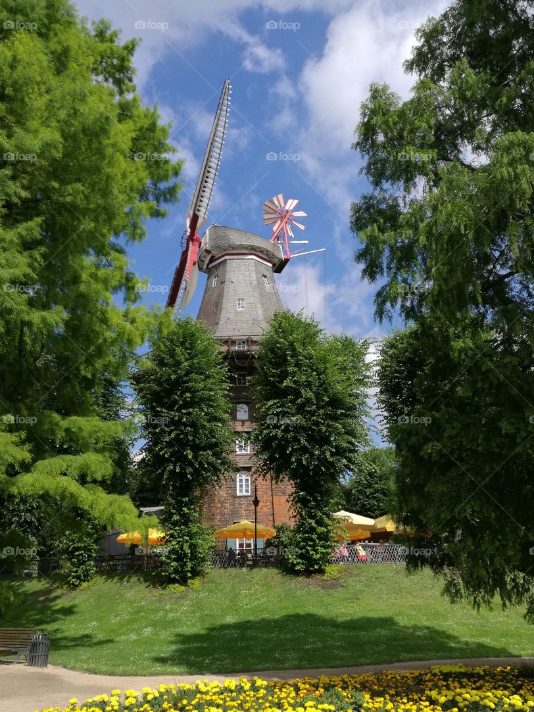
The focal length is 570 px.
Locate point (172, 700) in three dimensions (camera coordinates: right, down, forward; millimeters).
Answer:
(-1271, 4640, 7458)

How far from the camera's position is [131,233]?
14.1 m

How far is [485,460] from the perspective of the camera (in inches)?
325

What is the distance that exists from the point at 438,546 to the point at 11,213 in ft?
34.3

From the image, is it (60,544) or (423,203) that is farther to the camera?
(60,544)

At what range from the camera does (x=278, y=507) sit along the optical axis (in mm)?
31428

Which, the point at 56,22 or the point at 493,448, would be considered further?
the point at 56,22

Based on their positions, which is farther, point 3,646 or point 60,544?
point 60,544

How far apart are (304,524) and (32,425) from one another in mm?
15237

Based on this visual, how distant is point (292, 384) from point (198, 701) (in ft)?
57.9

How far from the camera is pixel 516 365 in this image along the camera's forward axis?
8.50m

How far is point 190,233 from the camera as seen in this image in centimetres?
4252

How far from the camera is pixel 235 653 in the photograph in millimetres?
13185

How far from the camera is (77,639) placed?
52.1ft

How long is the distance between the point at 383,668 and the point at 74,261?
34.0 feet

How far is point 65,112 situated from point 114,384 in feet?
35.6

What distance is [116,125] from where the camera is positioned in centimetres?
1183

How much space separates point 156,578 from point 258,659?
1353 cm

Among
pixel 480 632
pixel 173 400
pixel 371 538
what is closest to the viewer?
pixel 480 632

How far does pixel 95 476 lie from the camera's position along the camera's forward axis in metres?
10.9

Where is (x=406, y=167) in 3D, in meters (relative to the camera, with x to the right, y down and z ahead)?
(2.41, -3.23, 9.94)

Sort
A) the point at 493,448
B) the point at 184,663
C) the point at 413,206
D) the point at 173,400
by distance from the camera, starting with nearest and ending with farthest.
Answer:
the point at 493,448 → the point at 413,206 → the point at 184,663 → the point at 173,400

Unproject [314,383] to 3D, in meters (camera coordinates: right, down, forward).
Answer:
(2.07, 1.21, 24.61)
